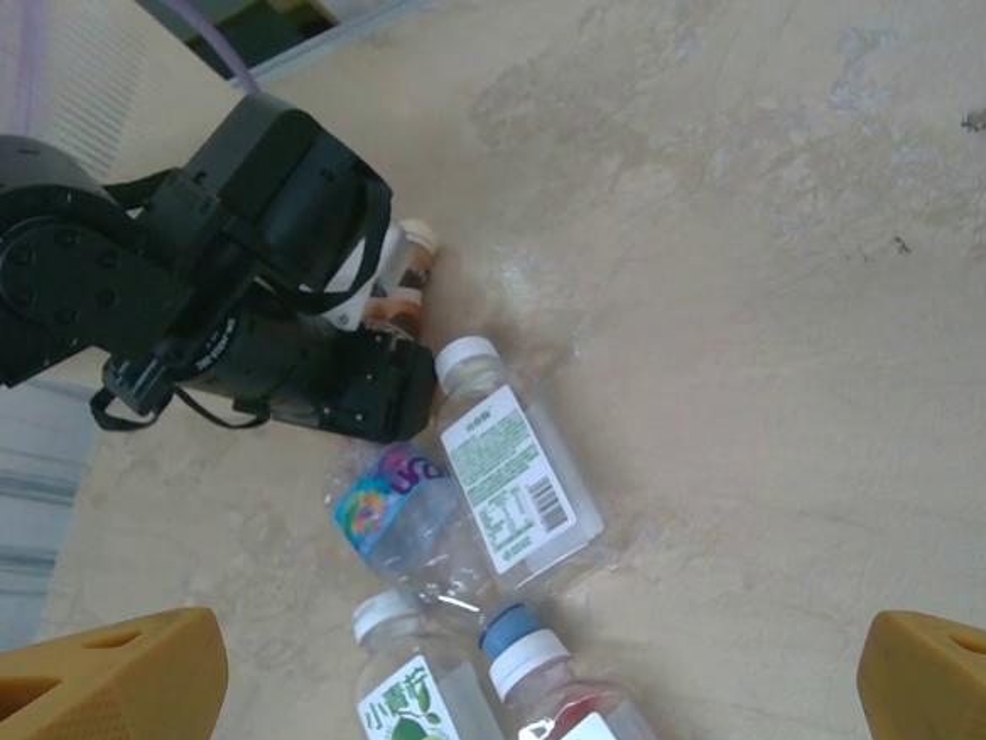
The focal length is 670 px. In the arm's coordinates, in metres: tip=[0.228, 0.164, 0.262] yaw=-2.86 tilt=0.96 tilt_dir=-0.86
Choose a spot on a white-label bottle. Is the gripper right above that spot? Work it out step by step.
White-label bottle: pixel (426, 713)
Where the gripper would land: (827, 656)
Error right in the image ~ -0.190 m
Error up in the image ~ -0.028 m
Image right, in the arm's axes = (cos(yaw), sin(yaw)) = (cos(-2.86), sin(-2.86)) = (-0.961, -0.278)
Image up, in the arm's axes = (-sin(yaw), cos(yaw)) = (0.278, -0.961)
Move = error right * image right + error up * image up = -0.190 * (-0.961, -0.278) + (-0.028) * (0.278, -0.961) = (0.175, 0.080) m
Goal = tip + move = (0.228, 0.164) + (0.175, 0.080) = (0.403, 0.244) m
Distance to move = sqrt(0.175**2 + 0.080**2) = 0.192 m
Lined up (within 0.02 m)? 0.192 >= 0.02, so no
